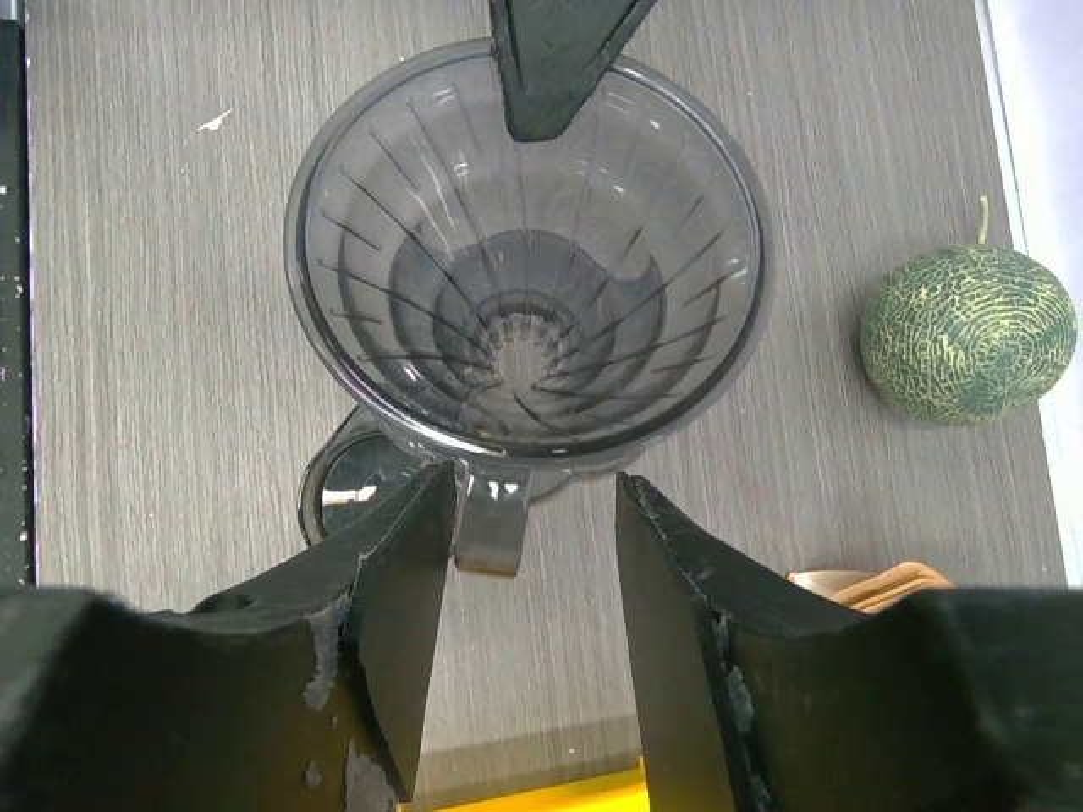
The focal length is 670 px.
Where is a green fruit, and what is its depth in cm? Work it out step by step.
Pixel: (968, 330)
Endpoints: (909, 261), (1022, 404)
Apparent size = sqrt((1022 - 909)^2 + (404 - 261)^2) = 182 px
Physical size ≈ 11.1 cm
Depth = focal length * physical size / apparent size = 670 * 11.1 / 182 = 40.9 cm
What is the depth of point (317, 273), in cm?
13.8
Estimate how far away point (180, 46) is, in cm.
40.4
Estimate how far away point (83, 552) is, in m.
0.363
